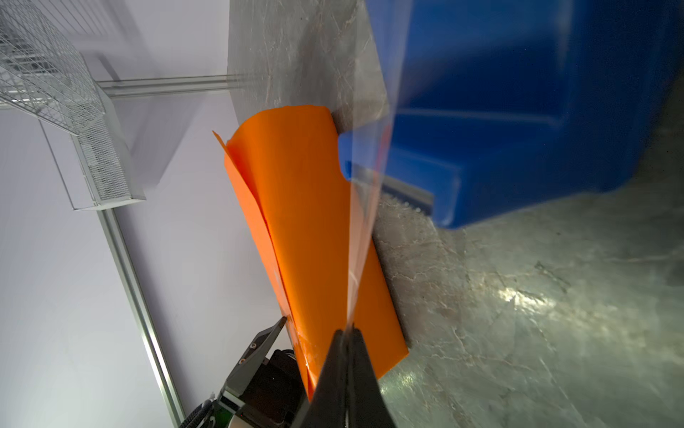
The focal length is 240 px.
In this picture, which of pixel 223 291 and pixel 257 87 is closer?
pixel 257 87

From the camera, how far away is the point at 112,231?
0.645 m

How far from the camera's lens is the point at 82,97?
451mm

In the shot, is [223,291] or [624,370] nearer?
[624,370]

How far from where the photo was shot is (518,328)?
0.110m

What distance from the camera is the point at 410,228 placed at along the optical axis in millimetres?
158

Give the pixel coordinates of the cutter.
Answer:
(407, 198)

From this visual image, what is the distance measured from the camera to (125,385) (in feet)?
2.188

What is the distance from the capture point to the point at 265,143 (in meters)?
0.169

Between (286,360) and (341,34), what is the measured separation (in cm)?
33.0

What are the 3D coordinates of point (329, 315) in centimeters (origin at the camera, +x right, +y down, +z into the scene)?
(-1.2, 7.5, 17.4)

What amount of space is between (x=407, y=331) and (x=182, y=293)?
0.777m

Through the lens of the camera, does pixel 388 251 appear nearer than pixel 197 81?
Yes

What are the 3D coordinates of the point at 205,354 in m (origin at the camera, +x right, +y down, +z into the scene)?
(-0.441, 0.438, 0.754)

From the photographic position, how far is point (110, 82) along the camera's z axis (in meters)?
0.638

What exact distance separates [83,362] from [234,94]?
778mm

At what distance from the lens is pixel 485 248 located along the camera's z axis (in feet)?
0.377

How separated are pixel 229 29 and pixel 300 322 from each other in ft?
1.873
